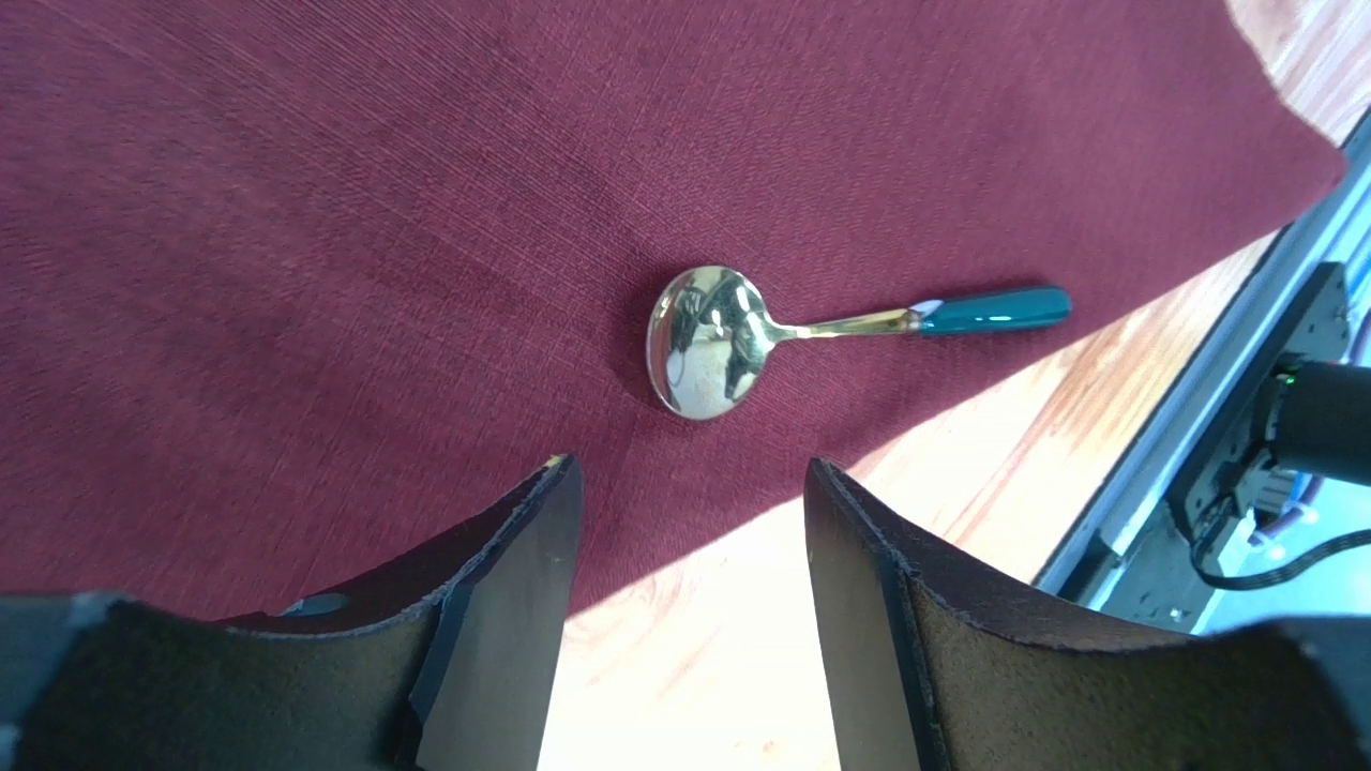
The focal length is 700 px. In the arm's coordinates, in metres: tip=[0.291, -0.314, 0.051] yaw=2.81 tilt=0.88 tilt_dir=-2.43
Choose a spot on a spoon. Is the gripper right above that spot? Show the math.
Spoon: at (716, 333)
Where the gripper would land: (617, 445)
Error right in the image ≈ 0.025 m
Error up in the image ≈ 0.029 m
Image right, in the arm's axes = (cos(yaw), sin(yaw)) = (cos(2.81), sin(2.81)) = (-0.946, 0.326)
Image up, in the arm's axes = (-sin(yaw), cos(yaw)) = (-0.326, -0.946)
Move = error right × image right + error up × image up = 0.025 × (-0.946, 0.326) + 0.029 × (-0.326, -0.946) = (-0.033, -0.019) m
Goal = tip + move = (0.291, -0.314) + (-0.033, -0.019) = (0.258, -0.333) m
Length of the move = √((-0.033)² + (-0.019)²) = 0.038 m
Lined up (within 0.02 m)? 0.038 ≥ 0.02, so no
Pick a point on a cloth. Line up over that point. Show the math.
Cloth: at (364, 205)
Where the gripper would land: (617, 445)
Error right in the image ≈ -0.057 m
Error up in the image ≈ 0.056 m
Image right, in the arm's axes = (cos(yaw), sin(yaw)) = (cos(2.81), sin(2.81)) = (-0.946, 0.326)
Image up, in the arm's axes = (-sin(yaw), cos(yaw)) = (-0.326, -0.946)
Move = error right × image right + error up × image up = -0.057 × (-0.946, 0.326) + 0.056 × (-0.326, -0.946) = (0.036, -0.072) m
Goal = tip + move = (0.291, -0.314) + (0.036, -0.072) = (0.327, -0.386) m
Length of the move = √(0.036² + (-0.072)²) = 0.080 m
Lined up before moving (within 0.02 m)? 0.080 ≥ 0.02, so no
